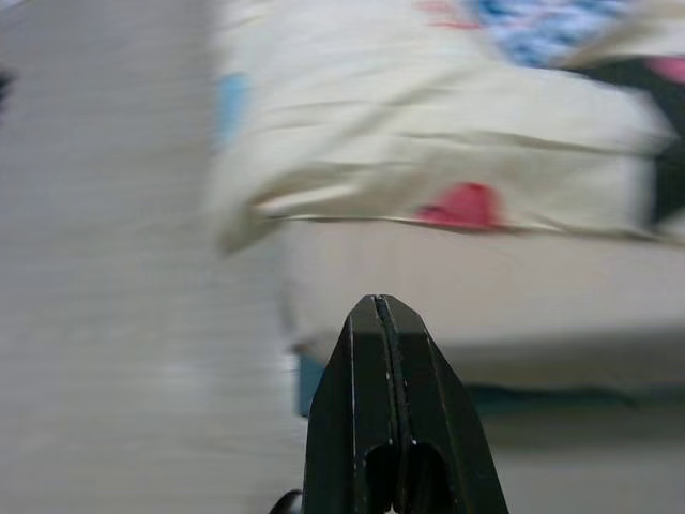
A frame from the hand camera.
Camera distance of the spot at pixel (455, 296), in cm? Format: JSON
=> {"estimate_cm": 36.9}
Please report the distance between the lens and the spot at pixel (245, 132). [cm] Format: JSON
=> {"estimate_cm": 41.7}
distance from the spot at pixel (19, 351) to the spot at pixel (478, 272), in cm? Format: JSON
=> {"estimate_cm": 95.7}
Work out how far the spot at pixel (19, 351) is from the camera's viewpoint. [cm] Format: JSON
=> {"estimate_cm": 88.5}
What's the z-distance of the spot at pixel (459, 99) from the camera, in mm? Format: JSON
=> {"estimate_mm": 353}
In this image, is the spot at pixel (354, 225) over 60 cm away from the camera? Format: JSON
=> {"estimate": false}
